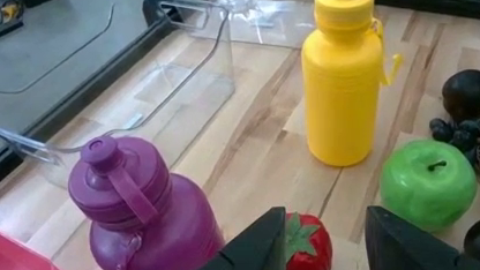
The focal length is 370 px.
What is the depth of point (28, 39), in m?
2.41
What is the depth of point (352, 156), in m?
0.40
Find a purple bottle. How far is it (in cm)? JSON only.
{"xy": [156, 233], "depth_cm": 20.1}
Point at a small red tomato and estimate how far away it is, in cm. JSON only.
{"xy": [307, 235], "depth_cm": 28.8}
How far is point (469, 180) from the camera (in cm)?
30.7
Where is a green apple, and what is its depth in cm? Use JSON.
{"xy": [427, 175], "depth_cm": 30.9}
